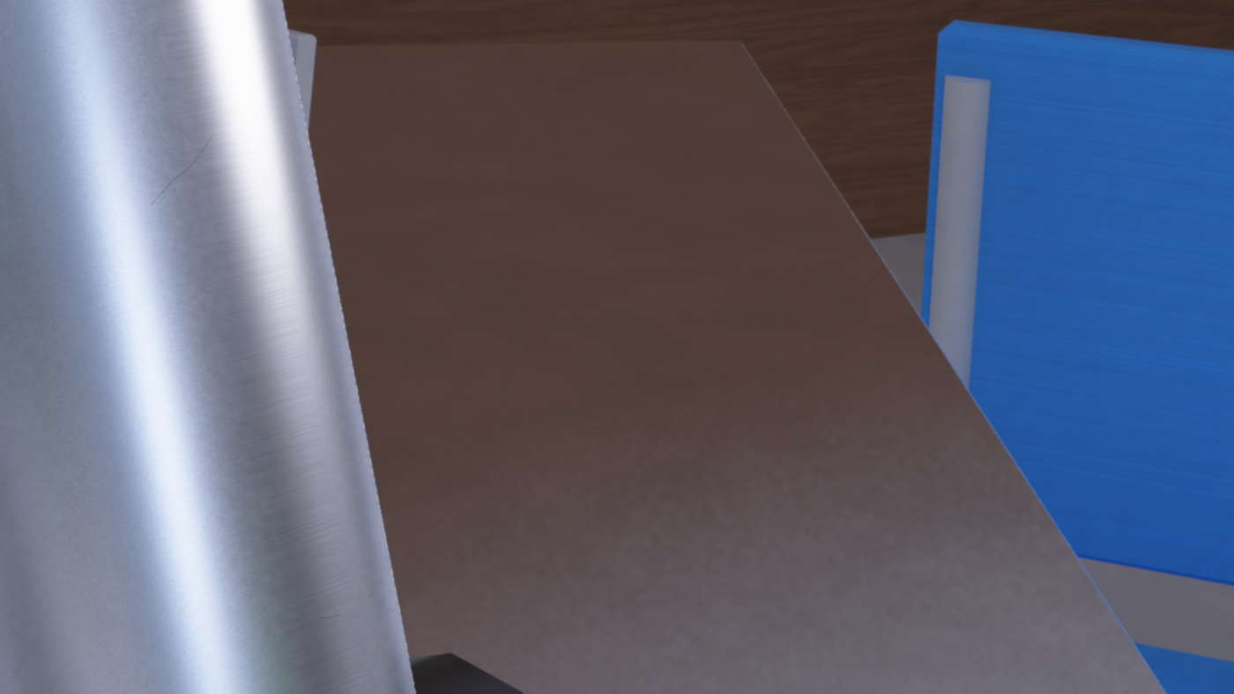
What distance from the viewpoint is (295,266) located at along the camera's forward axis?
0.45m

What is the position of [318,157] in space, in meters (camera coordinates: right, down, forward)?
(-0.166, -0.106, 1.438)

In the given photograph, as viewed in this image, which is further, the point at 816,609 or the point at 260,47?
the point at 816,609

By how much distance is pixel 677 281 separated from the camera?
4.112 feet

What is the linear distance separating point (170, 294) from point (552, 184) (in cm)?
97.2

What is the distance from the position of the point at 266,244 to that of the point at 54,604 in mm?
71

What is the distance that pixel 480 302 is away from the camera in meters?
1.22

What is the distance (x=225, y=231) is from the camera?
434 mm

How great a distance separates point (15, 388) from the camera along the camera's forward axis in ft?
1.42

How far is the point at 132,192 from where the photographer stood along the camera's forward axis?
0.43 m

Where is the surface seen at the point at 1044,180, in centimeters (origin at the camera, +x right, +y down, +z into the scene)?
(25.8, -10.0, 155.3)

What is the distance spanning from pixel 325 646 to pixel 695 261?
2.770 ft

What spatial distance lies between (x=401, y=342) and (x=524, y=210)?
20.4 cm

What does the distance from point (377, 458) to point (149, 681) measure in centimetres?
60.8

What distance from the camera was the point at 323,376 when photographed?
451mm

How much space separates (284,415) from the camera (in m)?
0.44

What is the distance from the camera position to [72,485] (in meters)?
0.43

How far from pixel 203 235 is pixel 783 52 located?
10.839ft

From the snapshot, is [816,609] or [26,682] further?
[816,609]

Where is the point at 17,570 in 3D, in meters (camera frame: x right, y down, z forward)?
(-0.103, 0.038, 0.442)
